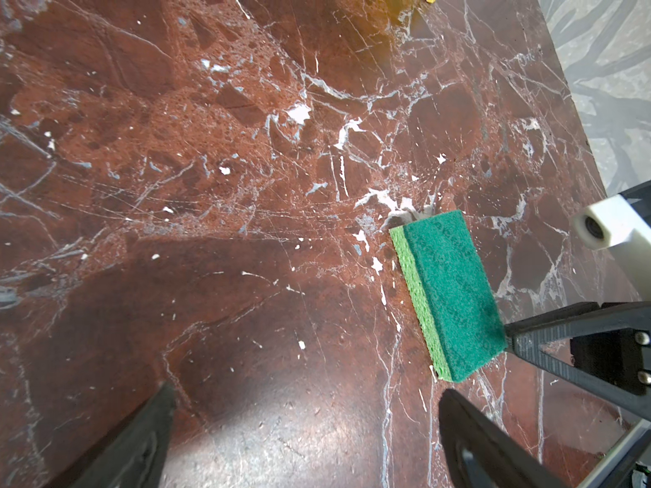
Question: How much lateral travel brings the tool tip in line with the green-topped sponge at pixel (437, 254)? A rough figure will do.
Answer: Something like 11 cm right.

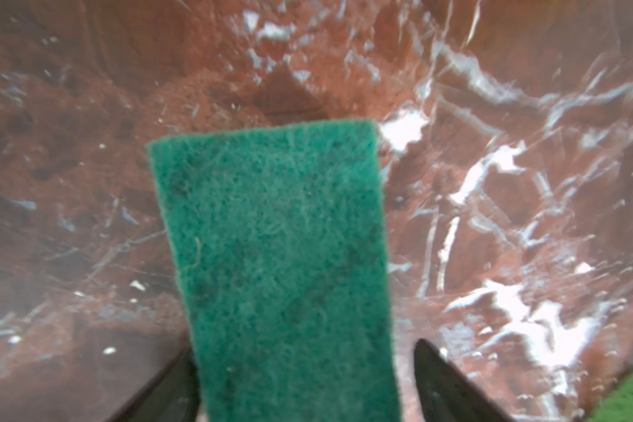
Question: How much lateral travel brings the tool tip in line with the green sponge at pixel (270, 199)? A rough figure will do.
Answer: Something like 1 cm left.

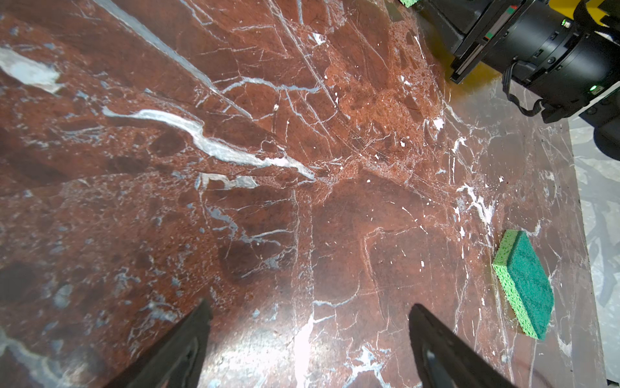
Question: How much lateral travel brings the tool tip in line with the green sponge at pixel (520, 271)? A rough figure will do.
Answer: Something like 27 cm right.

